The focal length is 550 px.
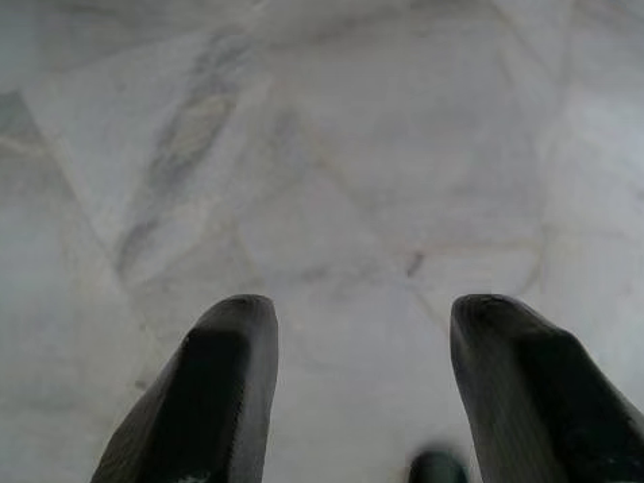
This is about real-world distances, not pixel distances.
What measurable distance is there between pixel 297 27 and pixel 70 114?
1.213 ft

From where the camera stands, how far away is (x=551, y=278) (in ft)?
2.240

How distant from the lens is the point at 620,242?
691 millimetres

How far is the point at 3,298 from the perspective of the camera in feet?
2.541

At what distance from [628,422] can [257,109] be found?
78.3cm

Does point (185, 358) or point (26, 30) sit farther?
point (26, 30)

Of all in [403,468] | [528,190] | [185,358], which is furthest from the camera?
[528,190]

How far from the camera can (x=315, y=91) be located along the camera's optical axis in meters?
0.810

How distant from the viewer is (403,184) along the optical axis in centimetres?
74.1

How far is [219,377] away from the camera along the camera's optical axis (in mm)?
66

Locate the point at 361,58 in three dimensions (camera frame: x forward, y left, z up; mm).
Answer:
(827, -57, 271)

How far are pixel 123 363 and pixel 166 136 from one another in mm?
329

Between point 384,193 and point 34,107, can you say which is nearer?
point 384,193

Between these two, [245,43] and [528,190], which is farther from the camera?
[245,43]

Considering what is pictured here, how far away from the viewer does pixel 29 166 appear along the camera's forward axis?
2.711ft

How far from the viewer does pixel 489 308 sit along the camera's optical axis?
0.093m

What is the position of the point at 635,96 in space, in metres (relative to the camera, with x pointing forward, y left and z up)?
(0.776, -0.439, 0.203)

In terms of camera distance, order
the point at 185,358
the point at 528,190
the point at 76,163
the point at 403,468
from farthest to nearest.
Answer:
the point at 76,163 > the point at 528,190 > the point at 403,468 > the point at 185,358

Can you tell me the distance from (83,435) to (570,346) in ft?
2.446

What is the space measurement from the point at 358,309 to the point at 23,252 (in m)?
0.492

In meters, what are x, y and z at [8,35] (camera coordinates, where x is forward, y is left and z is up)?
(0.885, 0.500, 0.327)

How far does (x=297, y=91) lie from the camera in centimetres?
81.2

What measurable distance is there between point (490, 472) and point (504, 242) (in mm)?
659
